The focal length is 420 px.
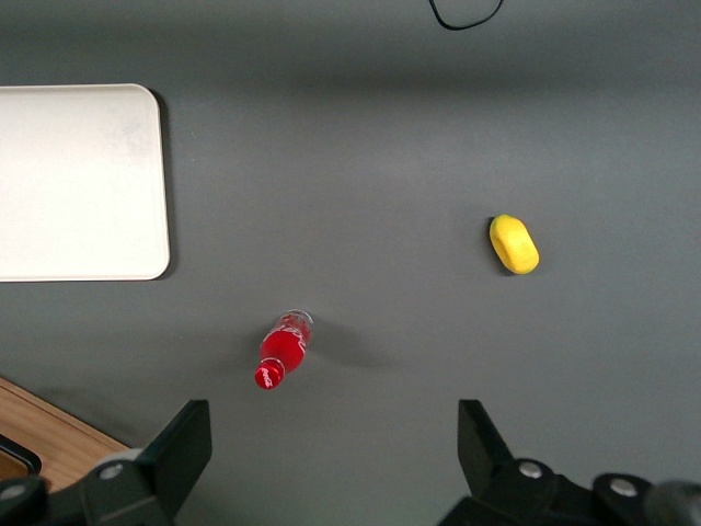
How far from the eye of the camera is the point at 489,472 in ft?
0.340

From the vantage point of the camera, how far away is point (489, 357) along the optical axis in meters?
0.629

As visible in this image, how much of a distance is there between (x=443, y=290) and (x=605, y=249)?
9.57 inches

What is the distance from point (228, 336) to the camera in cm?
62.6

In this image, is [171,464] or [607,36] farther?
[607,36]

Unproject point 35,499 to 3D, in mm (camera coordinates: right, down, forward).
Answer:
(-72, 53, 94)

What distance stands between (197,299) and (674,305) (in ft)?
2.312

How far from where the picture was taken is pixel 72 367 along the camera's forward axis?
24.99 inches

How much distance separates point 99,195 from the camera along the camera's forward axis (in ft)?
1.968

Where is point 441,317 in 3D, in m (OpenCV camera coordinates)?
(0.127, 0.079, 0.621)

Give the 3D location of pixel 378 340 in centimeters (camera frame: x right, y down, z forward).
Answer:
(3.4, 11.4, 62.6)

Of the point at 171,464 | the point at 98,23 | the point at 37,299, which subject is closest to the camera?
the point at 171,464

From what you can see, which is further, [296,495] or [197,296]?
[296,495]

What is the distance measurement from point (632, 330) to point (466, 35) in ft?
1.611

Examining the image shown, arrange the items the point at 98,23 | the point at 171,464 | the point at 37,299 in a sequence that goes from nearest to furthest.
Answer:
the point at 171,464 < the point at 98,23 < the point at 37,299

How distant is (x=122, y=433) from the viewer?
0.649m

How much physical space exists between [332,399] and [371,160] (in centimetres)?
35.8

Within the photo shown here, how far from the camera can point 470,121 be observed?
1.925 ft

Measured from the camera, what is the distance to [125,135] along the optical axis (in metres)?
0.589

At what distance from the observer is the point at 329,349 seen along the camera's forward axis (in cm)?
62.8

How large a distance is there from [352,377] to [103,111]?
0.520 metres

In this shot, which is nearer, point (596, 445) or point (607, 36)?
point (607, 36)

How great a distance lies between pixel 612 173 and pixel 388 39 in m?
0.368
